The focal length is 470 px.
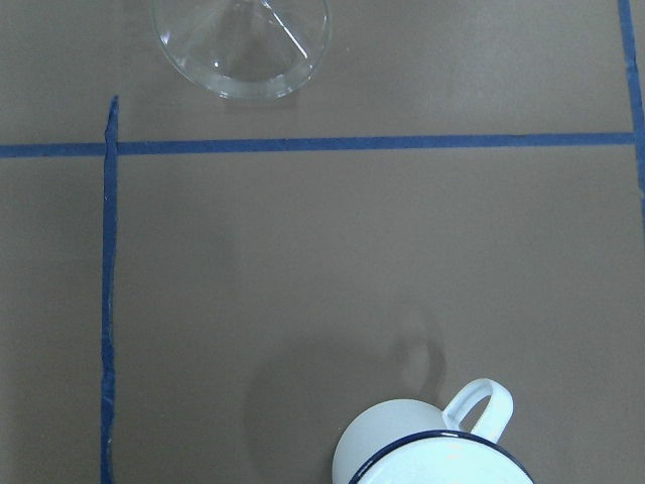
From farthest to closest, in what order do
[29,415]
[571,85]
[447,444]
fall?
[571,85] → [29,415] → [447,444]

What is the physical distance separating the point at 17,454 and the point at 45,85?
10.32 inches

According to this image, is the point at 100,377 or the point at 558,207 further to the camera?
the point at 558,207

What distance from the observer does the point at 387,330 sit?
0.336m

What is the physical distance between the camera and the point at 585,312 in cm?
34.2

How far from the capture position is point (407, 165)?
1.140 ft

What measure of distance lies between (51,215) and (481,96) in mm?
327

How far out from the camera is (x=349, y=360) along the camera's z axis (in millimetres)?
333

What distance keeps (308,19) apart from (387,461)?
307mm

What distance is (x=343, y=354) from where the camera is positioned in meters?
0.333

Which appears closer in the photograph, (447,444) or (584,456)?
(447,444)

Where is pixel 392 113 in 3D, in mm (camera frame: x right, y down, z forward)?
(52, -98, 351)

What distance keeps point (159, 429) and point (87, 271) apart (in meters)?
0.121

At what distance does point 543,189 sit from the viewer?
0.350 m

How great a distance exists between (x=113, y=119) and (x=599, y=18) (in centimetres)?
38.0

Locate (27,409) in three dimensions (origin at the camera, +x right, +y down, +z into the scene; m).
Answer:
(-0.204, 0.114, 0.322)

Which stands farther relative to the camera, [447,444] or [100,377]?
[100,377]

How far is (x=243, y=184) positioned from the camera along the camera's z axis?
34.2cm

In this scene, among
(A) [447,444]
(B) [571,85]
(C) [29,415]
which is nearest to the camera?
(A) [447,444]

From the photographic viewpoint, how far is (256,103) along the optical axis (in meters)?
0.348

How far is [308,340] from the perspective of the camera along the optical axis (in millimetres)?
333

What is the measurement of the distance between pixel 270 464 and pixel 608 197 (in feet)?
1.030

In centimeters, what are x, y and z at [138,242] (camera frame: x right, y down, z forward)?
(-13.2, -0.2, 33.5)
